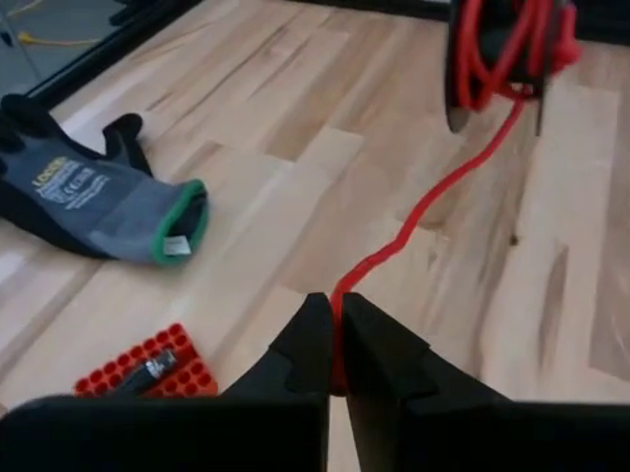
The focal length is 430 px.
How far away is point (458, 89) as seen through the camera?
170 mm

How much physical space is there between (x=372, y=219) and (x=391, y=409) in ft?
0.808

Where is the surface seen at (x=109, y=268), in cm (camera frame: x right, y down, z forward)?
(-14.3, 2.2, 28.4)

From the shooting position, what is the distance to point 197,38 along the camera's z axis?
1.623 feet

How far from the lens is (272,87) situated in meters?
0.419

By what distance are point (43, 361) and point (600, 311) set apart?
32.7 cm

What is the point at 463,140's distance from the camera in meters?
0.354

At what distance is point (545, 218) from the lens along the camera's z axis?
29.8 cm

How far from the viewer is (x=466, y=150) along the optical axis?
346 millimetres

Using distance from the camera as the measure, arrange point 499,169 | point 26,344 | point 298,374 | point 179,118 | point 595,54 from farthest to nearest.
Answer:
point 595,54 → point 179,118 → point 499,169 → point 26,344 → point 298,374

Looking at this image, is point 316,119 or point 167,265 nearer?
point 167,265

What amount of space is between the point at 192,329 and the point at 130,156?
0.539ft

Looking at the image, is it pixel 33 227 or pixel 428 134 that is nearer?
pixel 33 227

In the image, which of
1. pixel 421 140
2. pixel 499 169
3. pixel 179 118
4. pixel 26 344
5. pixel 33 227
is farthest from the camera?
pixel 179 118

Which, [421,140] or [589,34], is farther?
[589,34]

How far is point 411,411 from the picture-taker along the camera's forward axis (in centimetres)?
5.5

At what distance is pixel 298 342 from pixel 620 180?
334mm

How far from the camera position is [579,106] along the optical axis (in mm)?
375

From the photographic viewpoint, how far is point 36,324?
258 millimetres

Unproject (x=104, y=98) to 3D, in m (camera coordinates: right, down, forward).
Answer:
(-0.218, -0.142, 0.424)

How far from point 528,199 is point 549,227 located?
2.6 centimetres

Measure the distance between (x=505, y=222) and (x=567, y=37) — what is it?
0.154 meters

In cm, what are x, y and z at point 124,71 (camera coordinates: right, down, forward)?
(-21.3, -18.3, 45.7)
